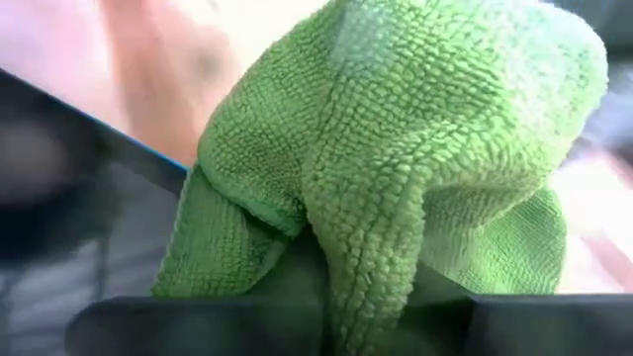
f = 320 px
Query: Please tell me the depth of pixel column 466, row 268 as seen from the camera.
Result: Approx. 10.8 centimeters.
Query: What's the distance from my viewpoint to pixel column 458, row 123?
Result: Approx. 7.1 centimeters.
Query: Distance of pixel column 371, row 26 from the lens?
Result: Approx. 7.4 centimeters.
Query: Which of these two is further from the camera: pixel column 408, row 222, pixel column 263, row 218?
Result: Pixel column 263, row 218.
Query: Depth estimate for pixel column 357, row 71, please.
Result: Approx. 7.4 centimeters.
